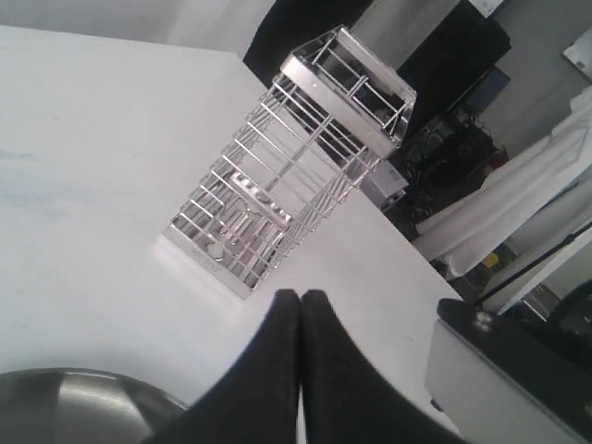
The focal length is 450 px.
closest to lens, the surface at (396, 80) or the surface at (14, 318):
The surface at (14, 318).
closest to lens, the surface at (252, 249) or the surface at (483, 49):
The surface at (252, 249).
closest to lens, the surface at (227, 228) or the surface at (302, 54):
The surface at (302, 54).
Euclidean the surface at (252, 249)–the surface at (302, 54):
9 in.
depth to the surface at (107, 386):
11 in.
